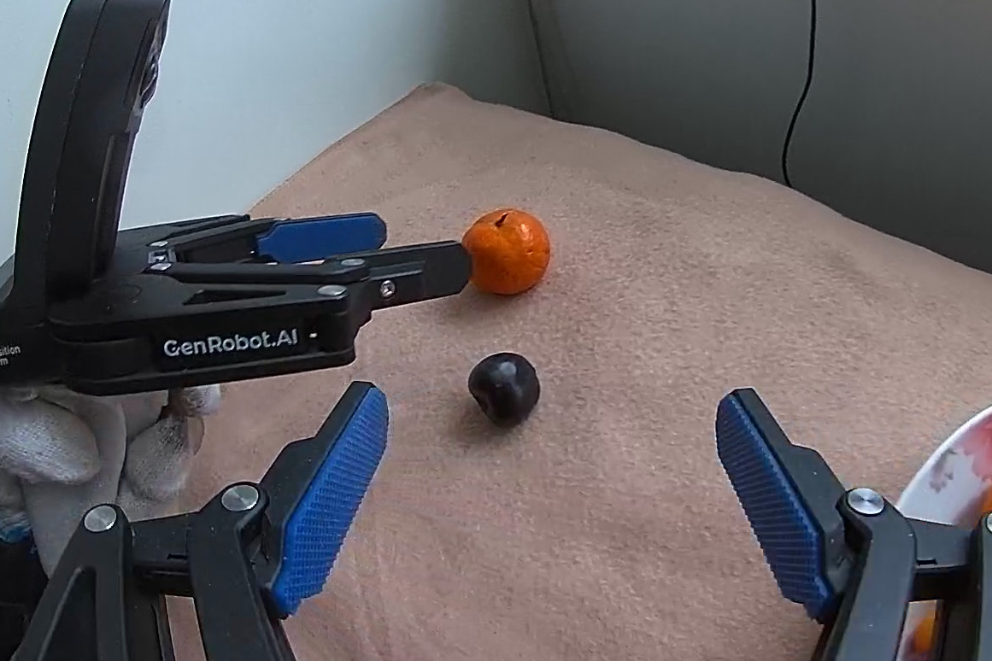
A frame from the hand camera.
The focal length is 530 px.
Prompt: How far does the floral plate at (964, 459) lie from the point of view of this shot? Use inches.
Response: 5 in.

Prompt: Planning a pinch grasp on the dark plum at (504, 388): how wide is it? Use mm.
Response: It measures about 26 mm.

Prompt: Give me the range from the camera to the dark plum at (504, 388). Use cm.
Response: 19 cm from the camera.

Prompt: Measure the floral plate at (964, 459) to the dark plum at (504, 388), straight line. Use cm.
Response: Around 17 cm, point to point.

